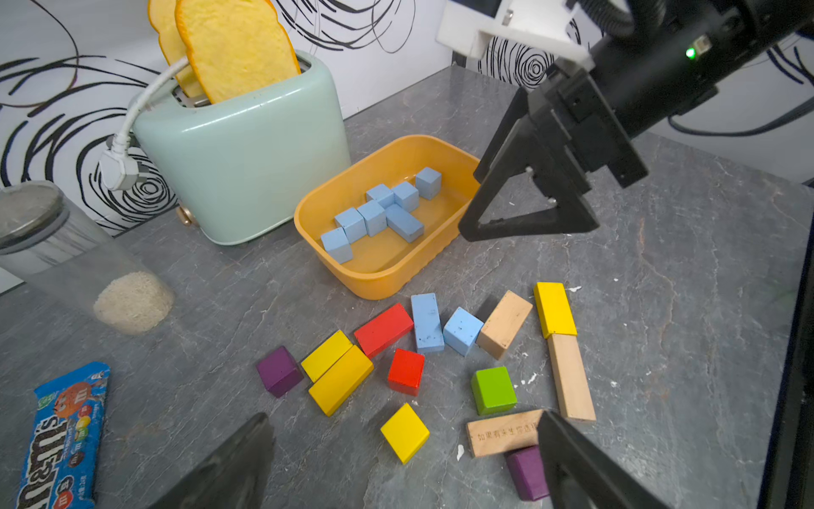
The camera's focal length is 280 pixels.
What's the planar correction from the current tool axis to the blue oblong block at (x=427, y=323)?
To center the blue oblong block at (x=427, y=323) on the tool axis, the gripper moves 2.4 centimeters right and 11.2 centimeters down.
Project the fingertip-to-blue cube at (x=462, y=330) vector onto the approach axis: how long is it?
Depth-wise, along the approach, the blue cube at (x=462, y=330) lies in front of the fingers by 16.2 centimeters.
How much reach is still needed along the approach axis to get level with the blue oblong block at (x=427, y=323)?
The along-axis distance from the fingertips to the blue oblong block at (x=427, y=323) works out to 18.2 centimeters.
